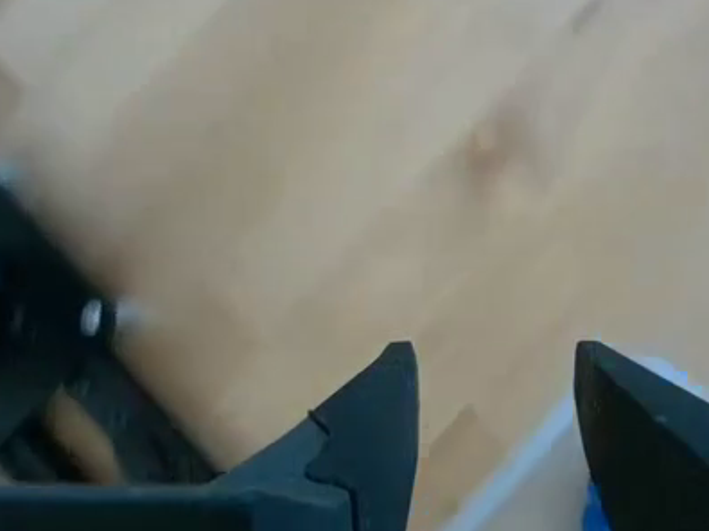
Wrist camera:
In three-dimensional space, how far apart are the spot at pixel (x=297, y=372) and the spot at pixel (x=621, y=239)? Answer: about 16.6 cm
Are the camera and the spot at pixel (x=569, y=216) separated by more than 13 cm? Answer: yes
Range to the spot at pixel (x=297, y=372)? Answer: about 28.4 cm
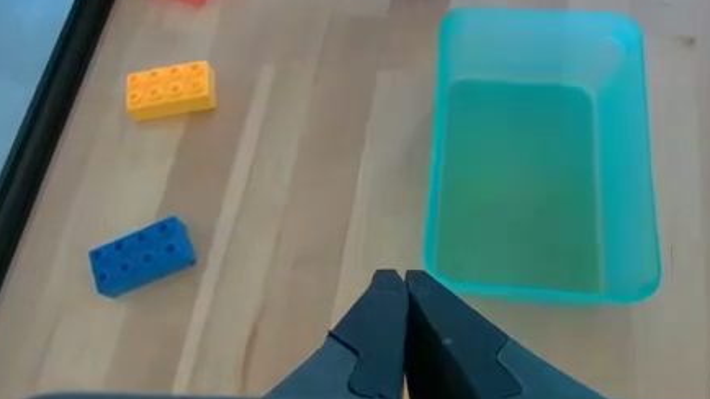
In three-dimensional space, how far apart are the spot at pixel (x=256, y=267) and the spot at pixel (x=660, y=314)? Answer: about 26.6 cm
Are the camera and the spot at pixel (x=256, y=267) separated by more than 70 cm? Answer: no
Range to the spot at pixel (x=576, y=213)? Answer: about 36.1 cm
